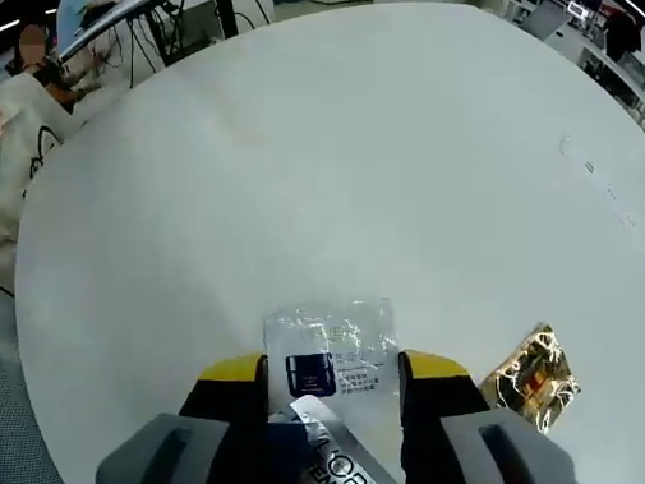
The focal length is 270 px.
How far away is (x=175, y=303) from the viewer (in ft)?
0.466

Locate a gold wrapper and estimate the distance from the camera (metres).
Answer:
(533, 377), 0.107 metres

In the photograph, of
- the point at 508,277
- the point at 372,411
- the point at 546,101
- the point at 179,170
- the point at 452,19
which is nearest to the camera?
the point at 372,411

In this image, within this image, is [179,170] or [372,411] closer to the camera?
[372,411]

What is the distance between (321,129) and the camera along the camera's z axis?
0.199 metres

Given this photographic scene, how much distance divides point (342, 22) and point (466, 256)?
40.4 cm

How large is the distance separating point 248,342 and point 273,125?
0.538ft

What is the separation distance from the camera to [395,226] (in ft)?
0.516

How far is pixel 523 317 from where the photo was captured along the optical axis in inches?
4.95

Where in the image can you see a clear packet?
(331, 345)

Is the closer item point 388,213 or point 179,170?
point 388,213

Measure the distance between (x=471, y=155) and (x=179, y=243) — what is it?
224 millimetres

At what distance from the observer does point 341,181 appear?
0.570 ft

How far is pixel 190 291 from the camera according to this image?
0.145 metres

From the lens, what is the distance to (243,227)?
16.2 cm

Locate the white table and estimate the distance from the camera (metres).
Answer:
[350,160], 0.182 metres

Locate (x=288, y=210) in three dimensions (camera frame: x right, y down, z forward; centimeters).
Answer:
(-2.1, -2.0, 16.6)

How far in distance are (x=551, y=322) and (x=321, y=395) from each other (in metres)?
0.149

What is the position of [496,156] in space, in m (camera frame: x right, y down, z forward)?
(0.143, -0.071, 0.182)

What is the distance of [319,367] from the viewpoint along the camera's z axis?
0.407 ft
